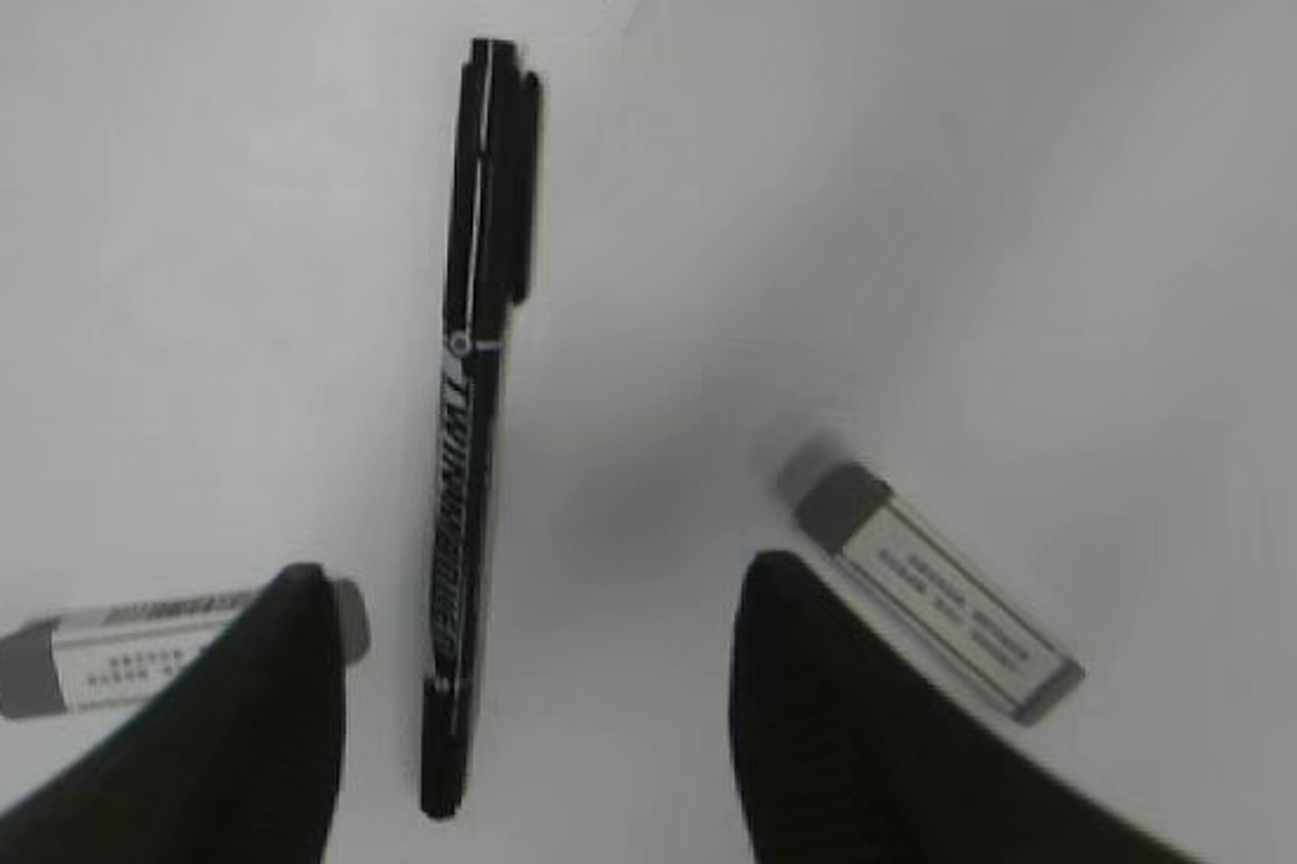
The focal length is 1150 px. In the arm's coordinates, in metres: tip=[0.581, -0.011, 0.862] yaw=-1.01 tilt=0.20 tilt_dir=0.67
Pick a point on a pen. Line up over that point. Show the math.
Pen: pixel (479, 406)
Spot straight below the gripper: (546, 434)
Gap right in the image ≈ -0.012 m
Gap up in the image ≈ 0.007 m
Image right, in the arm's axes = (cos(yaw), sin(yaw)) = (cos(-1.01), sin(-1.01)) = (0.532, -0.847)
Image up, in the arm's axes = (-sin(yaw), cos(yaw)) = (0.847, 0.532)
Move = gap right × image right + gap up × image up = -0.012 × (0.532, -0.847) + 0.007 × (0.847, 0.532) = (0.000, 0.014) m
Target = tip + move = (0.581, -0.011) + (0.000, 0.014) = (0.581, 0.003) m
Length of the move = √(0.000² + 0.014²) = 0.014 m
Lined up before the move (within 0.02 m)? 0.014 < 0.02, so yes
